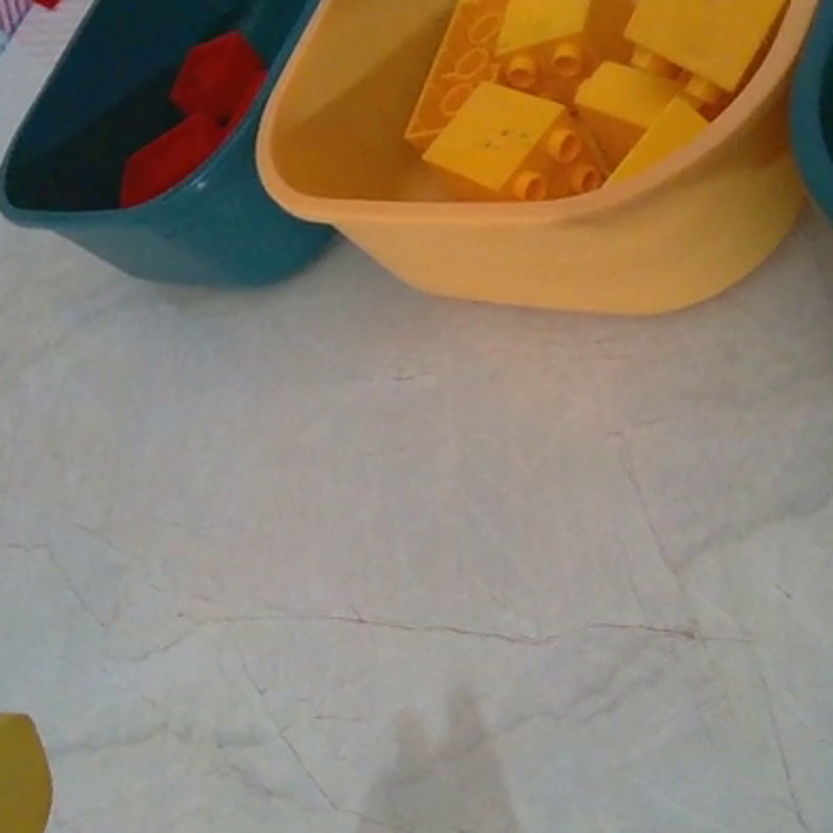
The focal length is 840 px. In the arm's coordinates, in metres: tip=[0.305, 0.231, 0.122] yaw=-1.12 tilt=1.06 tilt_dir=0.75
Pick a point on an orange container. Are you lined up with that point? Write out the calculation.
Orange container: pixel (660, 240)
Where the gripper would land, going straight down: (705, 831)
Error right in the picture ≈ 0.021 m (measured in the arm's xy plane; from this camera angle, the point appears left of the landing spot)
Error up in the picture ≈ 0.121 m
Picture right, in the arm's axes = (cos(yaw), sin(yaw)) = (cos(-1.12), sin(-1.12)) = (0.436, -0.900)
Picture up, in the arm's axes = (-sin(yaw), cos(yaw)) = (0.900, 0.436)
Move = error right × picture right + error up × picture up = 0.021 × (0.436, -0.900) + 0.121 × (0.900, 0.436) = (0.118, 0.034) m
Target = tip + move = (0.305, 0.231) + (0.118, 0.034) = (0.423, 0.265) m
Distance to move = √(0.118² + 0.034²) = 0.123 m
Lined up (within 0.02 m)? 0.123 ≥ 0.02, so no
